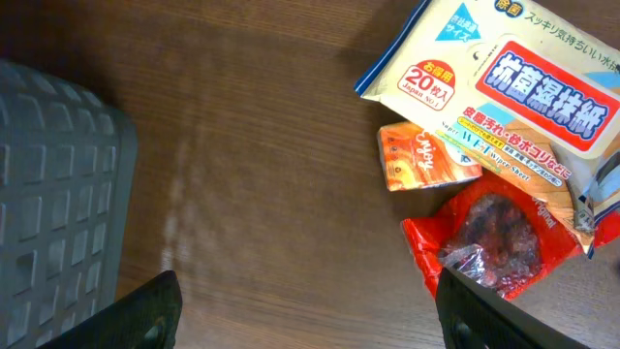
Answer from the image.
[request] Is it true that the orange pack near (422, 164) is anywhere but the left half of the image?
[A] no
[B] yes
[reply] [B]
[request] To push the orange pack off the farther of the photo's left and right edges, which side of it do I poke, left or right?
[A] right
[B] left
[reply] [A]
